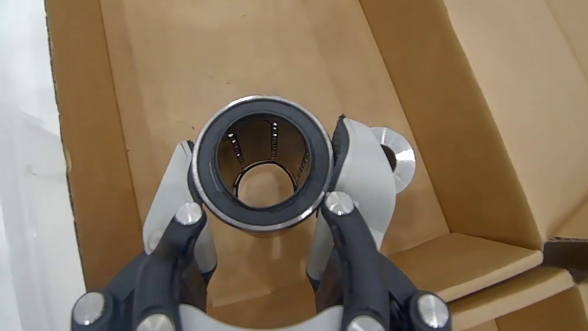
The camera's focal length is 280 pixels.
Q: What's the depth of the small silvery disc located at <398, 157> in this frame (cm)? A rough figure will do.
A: Roughly 15 centimetres
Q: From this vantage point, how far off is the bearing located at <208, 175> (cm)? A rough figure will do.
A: Roughly 10 centimetres
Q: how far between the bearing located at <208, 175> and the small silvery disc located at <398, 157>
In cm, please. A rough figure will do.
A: Roughly 10 centimetres
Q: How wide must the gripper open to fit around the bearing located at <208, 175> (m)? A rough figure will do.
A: Roughly 0.05 metres
